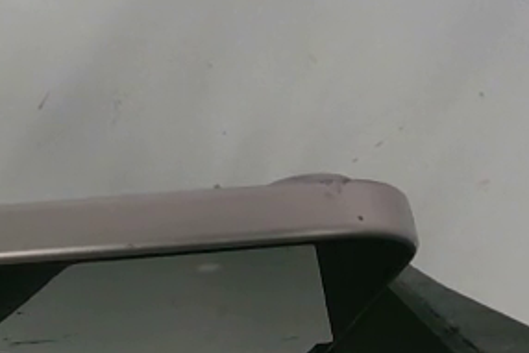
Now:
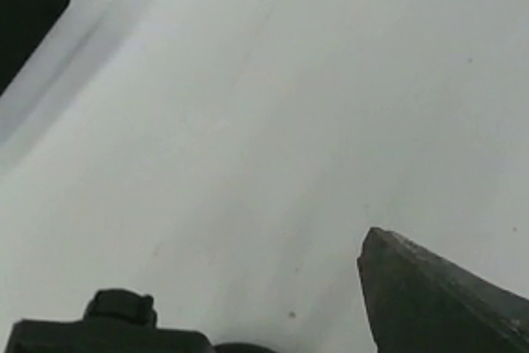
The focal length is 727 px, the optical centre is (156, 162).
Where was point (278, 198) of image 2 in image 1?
[201, 41]
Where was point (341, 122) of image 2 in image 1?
out of view
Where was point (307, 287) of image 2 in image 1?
[238, 154]
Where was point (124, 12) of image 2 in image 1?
out of view
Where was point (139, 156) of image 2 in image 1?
out of view
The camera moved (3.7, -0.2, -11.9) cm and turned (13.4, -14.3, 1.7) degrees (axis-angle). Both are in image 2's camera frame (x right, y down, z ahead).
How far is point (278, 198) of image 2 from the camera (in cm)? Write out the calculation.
In image 1: (201, 41)
Lens distortion: small
Corrected for the turn = (201, 41) rotated by (-13.4, 14.3, -1.7) degrees = (388, 207)
Shift in x = 388 - 278 = 110 px
Pixels from centre = 388 - 156 = 232 px
Depth = (focal length · move right - pixels from centre · move ahead) / shift = (727 · 3.7 - 232 · (-11.9)) / 110 = (2689.9 - (-2760.8)) / 110 = 5450.7 / 110 = 49.6 cm
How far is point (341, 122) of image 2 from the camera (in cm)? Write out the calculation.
In image 1: out of view, so can't triangulate
Depth by eye ≈ 51.0 cm
